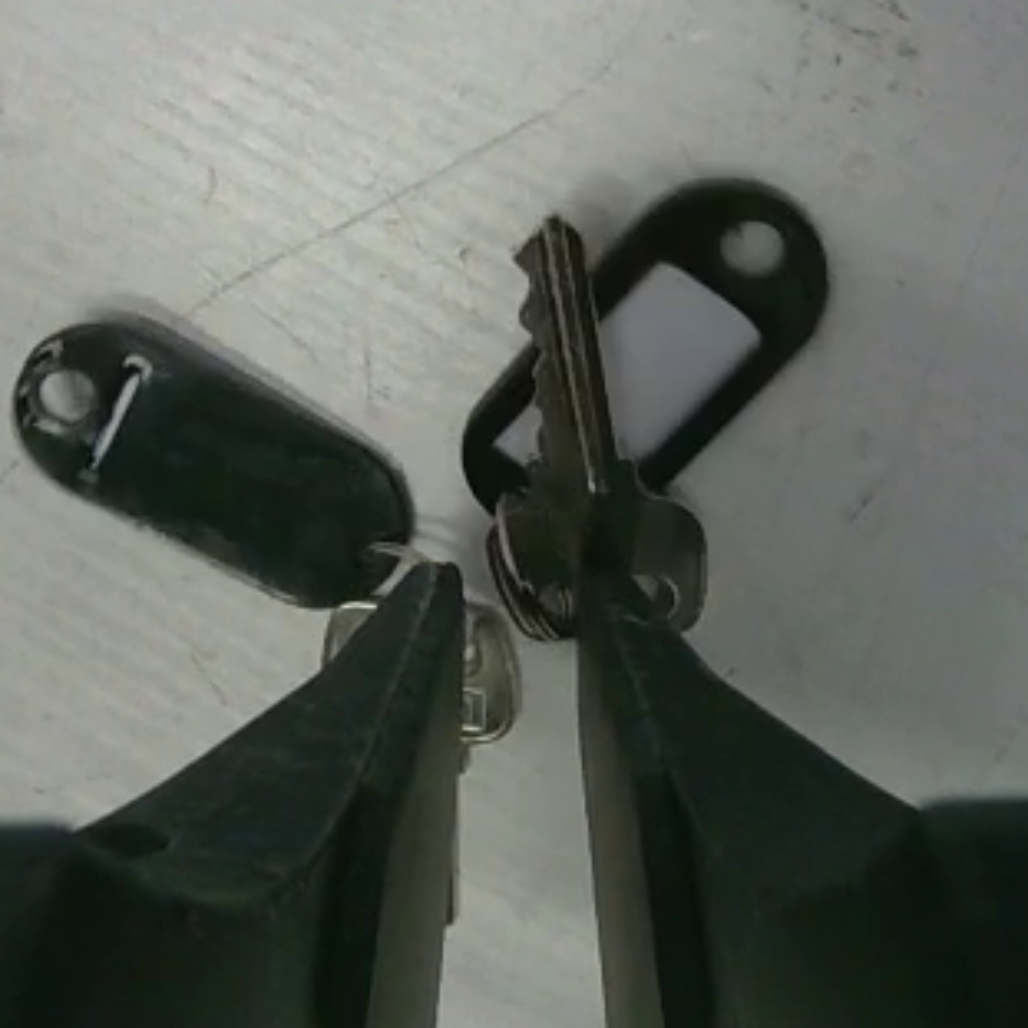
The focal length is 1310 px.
**Report the longest visible dimension of the black-tagged key at (133, 418). Reply in plain English.**
The maximum extent of the black-tagged key at (133, 418) is roughly 4.8 cm.

**Could you estimate how far the black-tagged key at (133, 418) is from the camera? Reply in plain English.**
Along the camera's viewing axis, the black-tagged key at (133, 418) is 15.3 cm out.

